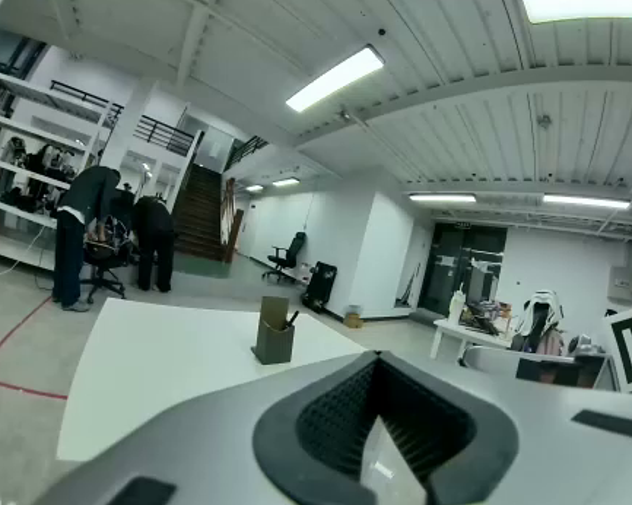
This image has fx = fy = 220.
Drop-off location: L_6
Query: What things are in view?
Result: In view are white tables, a pen holder, office chairs, shelves, a staircase, ceiling lights and two people.
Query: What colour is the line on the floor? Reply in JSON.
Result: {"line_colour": "red"}
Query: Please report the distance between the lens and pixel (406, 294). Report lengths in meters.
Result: roughly 4.76 m
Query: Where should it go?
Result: It should go to L_6.
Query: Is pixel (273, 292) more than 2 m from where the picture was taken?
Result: yes
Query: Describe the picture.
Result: A wide-angle view of a bright indoor workspace shows a pen holder on a white table in front, with two people bending over near shelves on the left and a cluttered desk on the right.
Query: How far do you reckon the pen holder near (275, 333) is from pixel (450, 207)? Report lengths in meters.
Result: roughly 4.90 m
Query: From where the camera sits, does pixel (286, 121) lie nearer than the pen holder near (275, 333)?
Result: no
